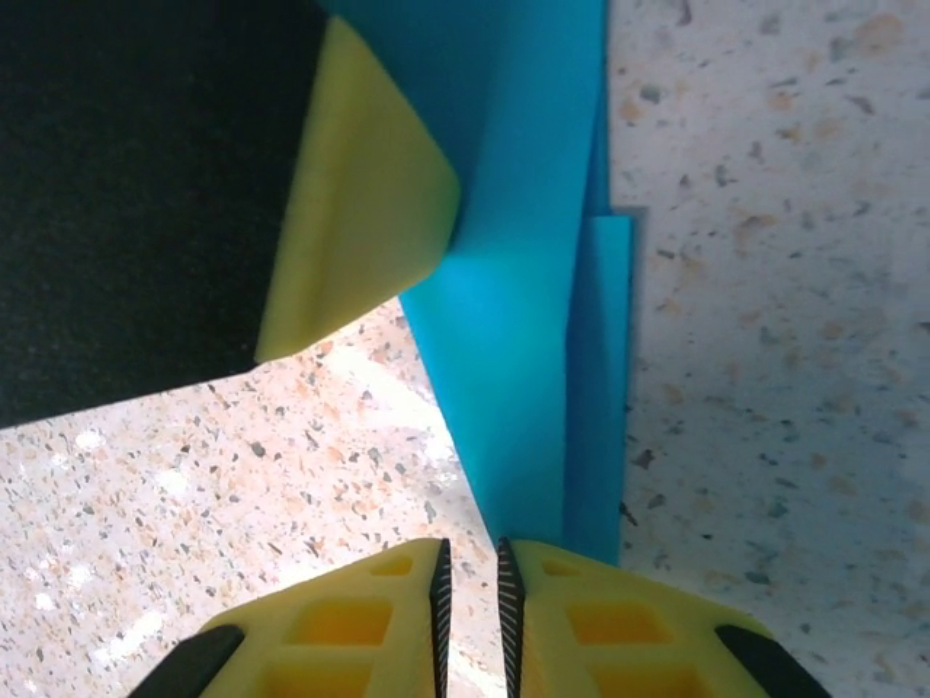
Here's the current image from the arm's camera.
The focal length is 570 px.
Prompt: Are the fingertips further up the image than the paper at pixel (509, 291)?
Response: no

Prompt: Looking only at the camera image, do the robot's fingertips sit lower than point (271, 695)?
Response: no

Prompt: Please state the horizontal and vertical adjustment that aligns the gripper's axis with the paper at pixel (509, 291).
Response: right by 0.2 inches and up by 1.6 inches

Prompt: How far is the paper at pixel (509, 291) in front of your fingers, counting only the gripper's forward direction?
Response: 0.7 inches

